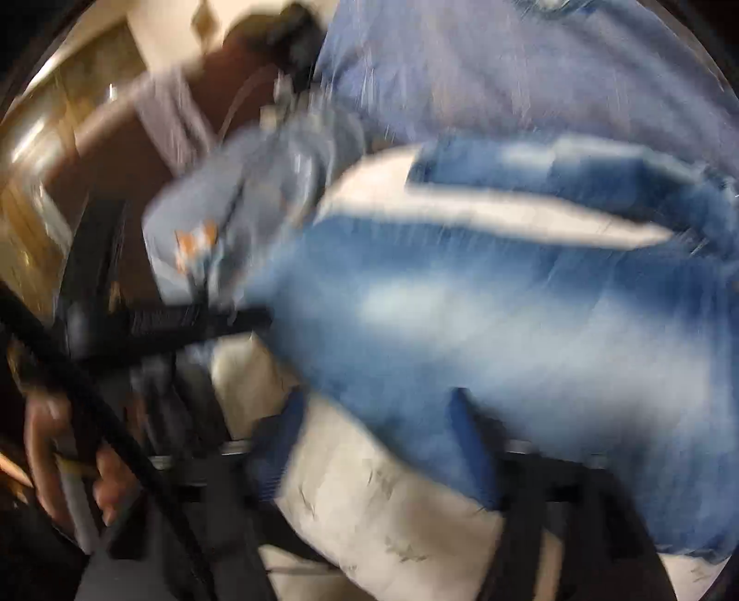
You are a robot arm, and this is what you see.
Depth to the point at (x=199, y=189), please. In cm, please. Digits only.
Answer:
40.8
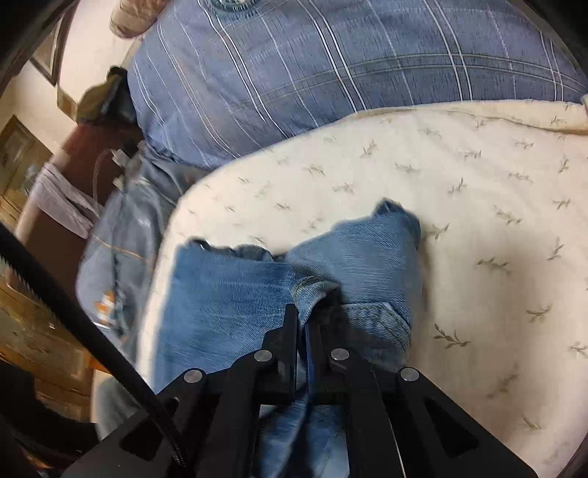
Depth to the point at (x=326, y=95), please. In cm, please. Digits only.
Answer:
26.1
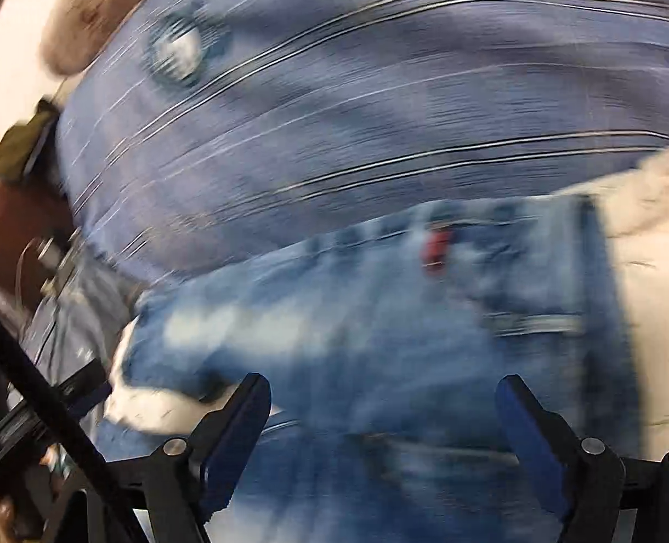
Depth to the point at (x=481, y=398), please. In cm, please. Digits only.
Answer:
18.0
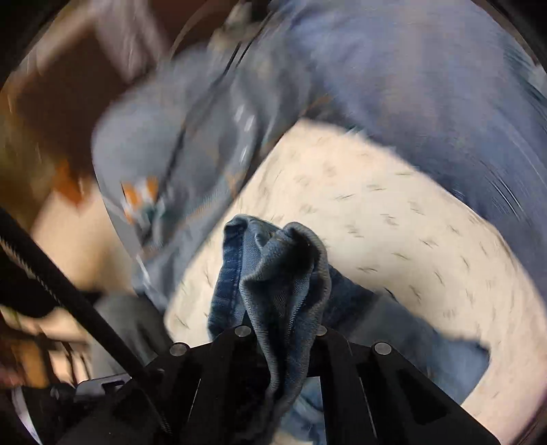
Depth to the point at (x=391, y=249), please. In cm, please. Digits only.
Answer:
23.2
